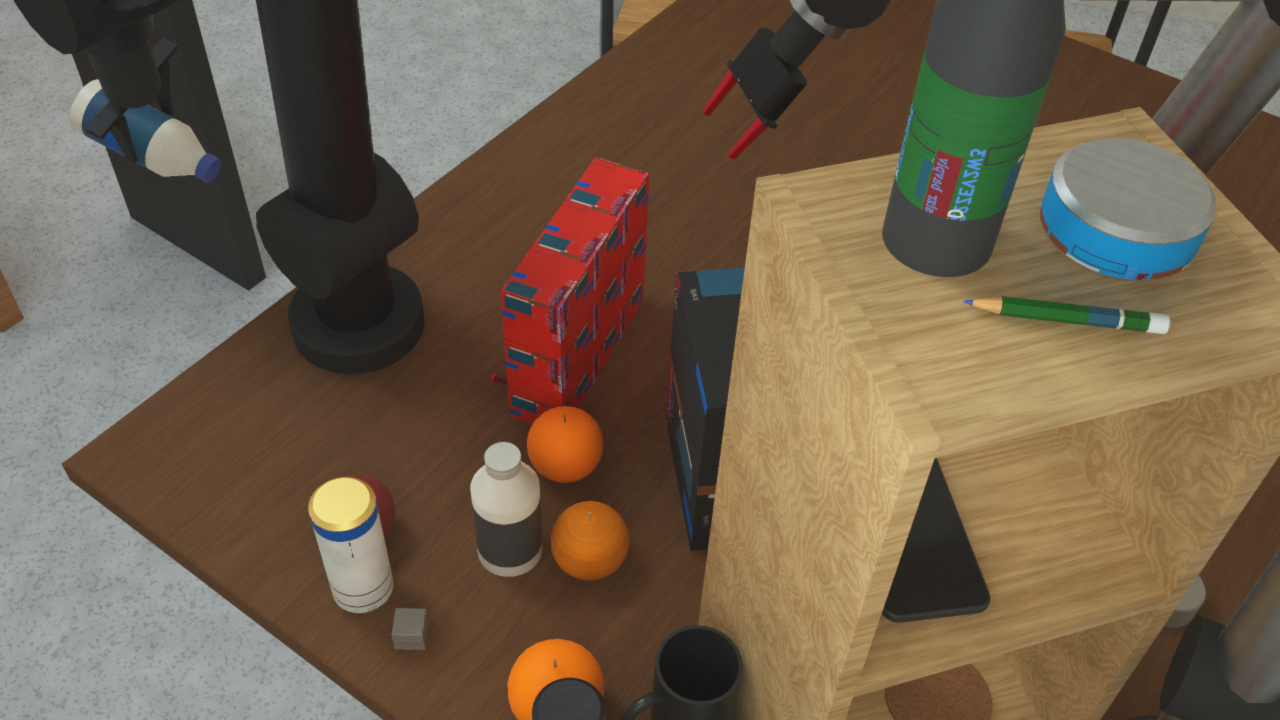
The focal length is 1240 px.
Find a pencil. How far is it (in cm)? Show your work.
Pixel: (1075, 314)
Endpoints: (963, 301), (1169, 324)
Size in pixels = √((1169 − 963)² + (324 − 301)²) = 207 px
True size ≈ 10.2 cm
Depth = focal length × true size ÷ size in pixels = 1240 × 10.2 ÷ 207 = 61.1 cm
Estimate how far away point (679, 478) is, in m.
1.17
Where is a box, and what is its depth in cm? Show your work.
Pixel: (576, 291)
Endpoints: (509, 400), (644, 172)
Size in pixels = √((644 − 509)² + (400 − 172)²) = 265 px
True size ≈ 25.7 cm
Depth = focal length × true size ÷ size in pixels = 1240 × 25.7 ÷ 265 = 120.3 cm
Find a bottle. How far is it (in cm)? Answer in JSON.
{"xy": [148, 137], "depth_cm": 133.1}
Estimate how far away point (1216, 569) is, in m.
1.14
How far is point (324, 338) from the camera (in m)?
1.25
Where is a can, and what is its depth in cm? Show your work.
Pixel: (1127, 209)
Endpoints: (1049, 180), (1203, 238)
Size in pixels = √((1203 − 1049)² + (238 − 180)²) = 165 px
True size ≈ 8.2 cm
Depth = focal length × true size ÷ size in pixels = 1240 × 8.2 ÷ 165 = 61.6 cm
